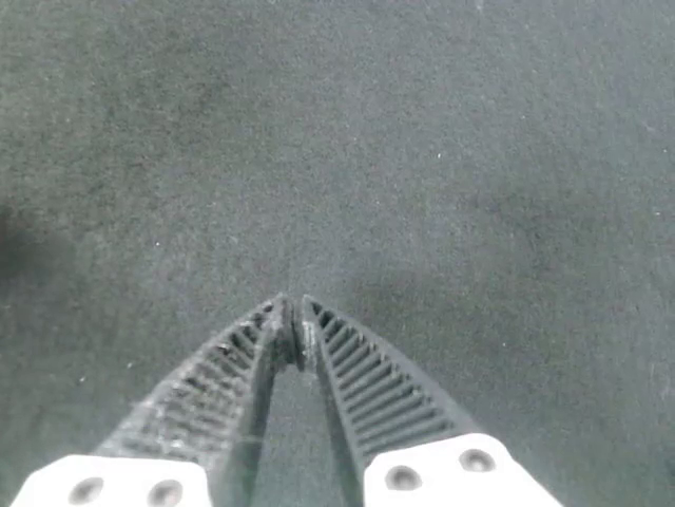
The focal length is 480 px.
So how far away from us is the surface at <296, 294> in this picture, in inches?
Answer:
7.0 inches.
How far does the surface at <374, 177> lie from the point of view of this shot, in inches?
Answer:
Roughly 7.7 inches.
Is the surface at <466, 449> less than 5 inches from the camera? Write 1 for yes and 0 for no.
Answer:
1
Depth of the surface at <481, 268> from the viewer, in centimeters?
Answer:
The camera is 18.9 centimeters from the surface at <481, 268>.
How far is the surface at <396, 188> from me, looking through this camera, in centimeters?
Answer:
Roughly 19.4 centimeters from the viewpoint.
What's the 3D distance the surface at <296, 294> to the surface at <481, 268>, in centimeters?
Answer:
Approximately 7.3 centimeters.
